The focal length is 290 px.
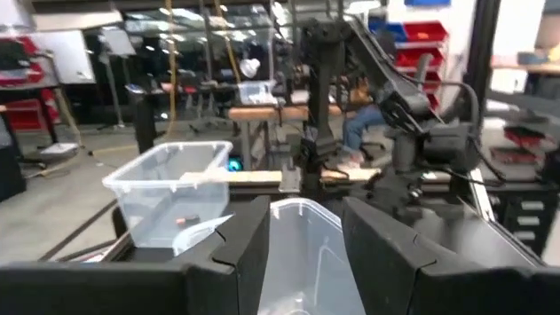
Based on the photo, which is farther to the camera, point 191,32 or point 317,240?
point 191,32

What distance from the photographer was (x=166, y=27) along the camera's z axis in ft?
14.490

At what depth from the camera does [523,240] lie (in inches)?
30.57

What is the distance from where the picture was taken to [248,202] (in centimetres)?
77.3

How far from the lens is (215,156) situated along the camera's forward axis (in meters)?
0.773

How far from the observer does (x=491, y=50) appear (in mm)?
622

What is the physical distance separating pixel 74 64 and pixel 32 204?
7.661ft

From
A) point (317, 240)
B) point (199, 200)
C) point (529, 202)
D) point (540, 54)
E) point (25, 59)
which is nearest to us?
point (317, 240)

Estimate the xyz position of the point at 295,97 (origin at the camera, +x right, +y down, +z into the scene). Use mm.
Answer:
(119, -477, 2282)

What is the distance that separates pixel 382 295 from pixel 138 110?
9.908ft

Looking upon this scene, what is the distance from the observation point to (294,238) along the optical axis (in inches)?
16.81

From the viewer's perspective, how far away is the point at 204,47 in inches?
173.19

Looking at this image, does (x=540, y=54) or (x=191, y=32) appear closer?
(x=540, y=54)

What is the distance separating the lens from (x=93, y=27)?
417.6cm

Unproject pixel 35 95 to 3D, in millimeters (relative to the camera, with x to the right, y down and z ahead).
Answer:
(-3374, -855, 3942)

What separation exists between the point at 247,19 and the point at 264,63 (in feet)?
5.507

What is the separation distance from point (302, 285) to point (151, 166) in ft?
1.566

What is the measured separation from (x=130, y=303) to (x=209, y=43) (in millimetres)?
4765

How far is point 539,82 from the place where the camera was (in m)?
3.123

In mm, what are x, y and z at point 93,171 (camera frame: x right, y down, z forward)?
(-2382, 182, 3653)

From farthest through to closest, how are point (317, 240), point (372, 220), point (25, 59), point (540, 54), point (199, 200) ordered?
1. point (25, 59)
2. point (540, 54)
3. point (199, 200)
4. point (317, 240)
5. point (372, 220)

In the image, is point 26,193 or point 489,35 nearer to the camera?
point 489,35

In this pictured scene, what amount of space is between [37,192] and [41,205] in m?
0.419
